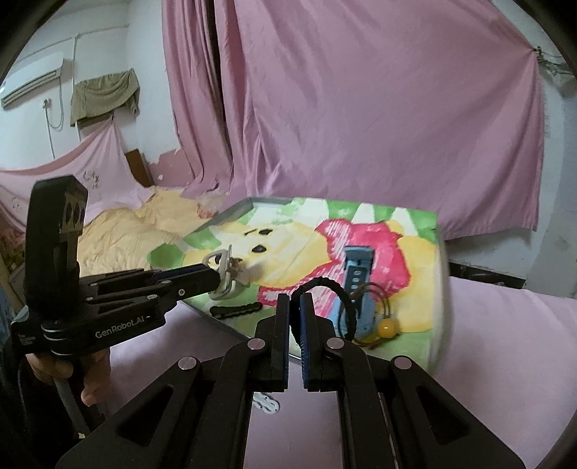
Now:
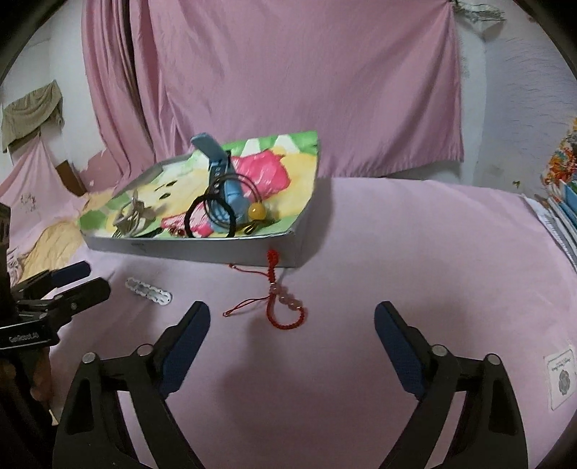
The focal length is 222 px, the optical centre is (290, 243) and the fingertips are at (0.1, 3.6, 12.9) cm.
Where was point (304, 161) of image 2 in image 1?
[423, 249]
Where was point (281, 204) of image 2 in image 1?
[402, 310]
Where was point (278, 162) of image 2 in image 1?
[395, 244]
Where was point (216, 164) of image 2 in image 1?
[355, 265]
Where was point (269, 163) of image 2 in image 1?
[385, 242]
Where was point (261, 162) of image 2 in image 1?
[376, 238]
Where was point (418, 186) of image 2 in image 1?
[522, 303]
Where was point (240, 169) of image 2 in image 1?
[353, 241]
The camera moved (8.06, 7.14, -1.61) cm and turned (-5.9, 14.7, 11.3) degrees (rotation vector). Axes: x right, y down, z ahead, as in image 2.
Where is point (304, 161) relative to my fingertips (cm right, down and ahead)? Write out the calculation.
In image 1: (423, 249)
Lens distortion: too large to triangulate
Depth ≈ 31.0 cm
Right of the camera ≈ 2.1 cm
Down from the camera ≈ -12.0 cm
Offset = (right, down, depth) − fingertips = (2.1, -12.0, 31.0) − (0.1, 3.6, 12.9) = (2.0, -15.6, 18.1) cm
Between the fingers? no
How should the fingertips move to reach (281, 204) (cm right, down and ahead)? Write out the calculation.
In image 1: (402, 310)
Lens distortion: too large to triangulate
Depth ≈ 24.4 cm
Right of the camera = (x − centre x) × depth ÷ focal length = (281 − 290) × 24.4 ÷ 222 = -1.0 cm
Down from the camera = (y − centre y) × depth ÷ focal length = (204 − 243) × 24.4 ÷ 222 = -4.3 cm
Offset = (right, down, depth) − fingertips = (-1.0, -4.3, 24.4) − (0.1, 3.6, 12.9) = (-1.1, -7.9, 11.5) cm
Between the fingers? no
